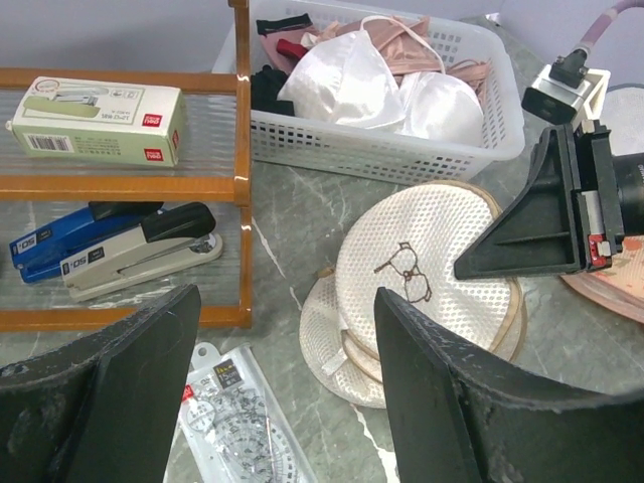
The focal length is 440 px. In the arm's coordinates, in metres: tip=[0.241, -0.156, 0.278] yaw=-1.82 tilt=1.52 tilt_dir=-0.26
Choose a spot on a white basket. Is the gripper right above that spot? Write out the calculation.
White basket: at (295, 141)
Where the gripper would land: (271, 450)
Gap right in the picture ~ 0.010 m
Gap up in the picture ~ 0.312 m
Picture right, in the arm's axes = (cos(yaw), sin(yaw)) = (cos(-1.82), sin(-1.82)) = (-0.247, -0.969)
Picture up, in the arm's axes = (-sin(yaw), cos(yaw)) = (0.969, -0.247)
Move = gap right * picture right + gap up * picture up = 0.010 * (-0.247, -0.969) + 0.312 * (0.969, -0.247) = (0.300, -0.087) m
Goal = tip + move = (0.241, -0.156) + (0.300, -0.087) = (0.541, -0.243) m
Length of the move = sqrt(0.300**2 + (-0.087)**2) = 0.312 m
Lined up (within 0.02 m)? 0.312 >= 0.02, so no
